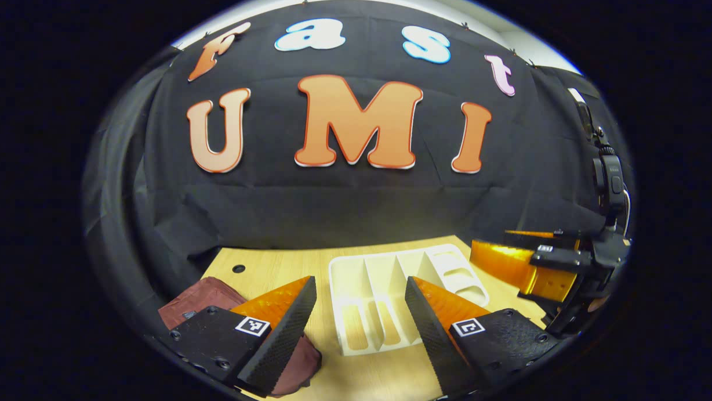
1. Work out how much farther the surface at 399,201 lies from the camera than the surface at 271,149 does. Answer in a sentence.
Compared with the surface at 271,149, the surface at 399,201 is farther from the lens by 14.8 cm.
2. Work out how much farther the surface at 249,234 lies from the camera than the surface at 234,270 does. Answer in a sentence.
Compared with the surface at 234,270, the surface at 249,234 is farther from the lens by 8.6 cm.
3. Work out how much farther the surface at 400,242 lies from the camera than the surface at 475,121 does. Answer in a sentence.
Compared with the surface at 475,121, the surface at 400,242 is farther from the lens by 24.4 cm.
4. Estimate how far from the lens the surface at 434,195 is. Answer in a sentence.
The camera's distance to the surface at 434,195 comes out to 63.2 cm.
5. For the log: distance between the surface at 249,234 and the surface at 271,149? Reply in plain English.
Straight-line distance, the surface at 249,234 to the surface at 271,149: 38.7 cm.
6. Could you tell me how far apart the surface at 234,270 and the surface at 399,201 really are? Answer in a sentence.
The straight-line distance between the surface at 234,270 and the surface at 399,201 is 67.9 cm.
